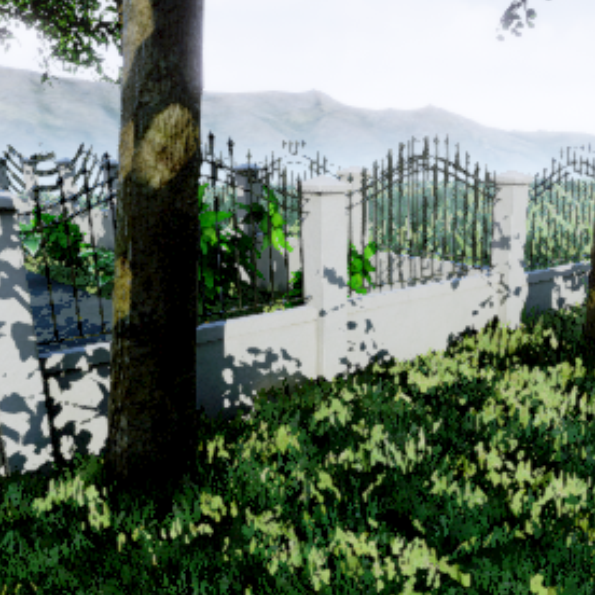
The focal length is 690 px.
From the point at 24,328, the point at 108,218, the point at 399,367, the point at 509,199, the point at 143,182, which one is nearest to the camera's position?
the point at 143,182

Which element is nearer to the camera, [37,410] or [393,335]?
[37,410]

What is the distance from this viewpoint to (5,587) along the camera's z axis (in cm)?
418

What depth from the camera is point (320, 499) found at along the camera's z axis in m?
4.87

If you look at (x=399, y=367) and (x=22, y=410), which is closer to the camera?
(x=22, y=410)

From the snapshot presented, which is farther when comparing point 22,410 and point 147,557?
point 22,410

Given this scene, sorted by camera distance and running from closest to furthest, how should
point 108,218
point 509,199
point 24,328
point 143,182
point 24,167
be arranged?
point 143,182 → point 24,328 → point 509,199 → point 108,218 → point 24,167

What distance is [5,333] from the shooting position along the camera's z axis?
5.72 metres

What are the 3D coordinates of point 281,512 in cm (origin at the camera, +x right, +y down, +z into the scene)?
(-9, 153, 479)

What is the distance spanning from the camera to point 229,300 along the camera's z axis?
557 inches

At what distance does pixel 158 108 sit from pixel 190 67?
14.7 inches

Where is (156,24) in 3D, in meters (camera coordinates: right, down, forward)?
(-0.88, -1.76, 4.92)

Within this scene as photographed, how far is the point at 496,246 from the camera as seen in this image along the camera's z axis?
963 cm

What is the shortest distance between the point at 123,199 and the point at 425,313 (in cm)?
474

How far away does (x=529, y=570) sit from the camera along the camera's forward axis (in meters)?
3.96

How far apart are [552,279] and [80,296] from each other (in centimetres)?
951

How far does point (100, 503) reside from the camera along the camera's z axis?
205 inches

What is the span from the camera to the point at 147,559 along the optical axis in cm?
447

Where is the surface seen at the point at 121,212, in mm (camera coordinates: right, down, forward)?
(-1202, -568, 5188)

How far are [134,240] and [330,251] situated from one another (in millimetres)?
2877

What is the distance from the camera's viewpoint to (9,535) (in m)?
4.80

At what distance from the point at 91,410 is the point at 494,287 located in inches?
228

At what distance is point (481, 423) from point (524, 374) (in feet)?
5.83
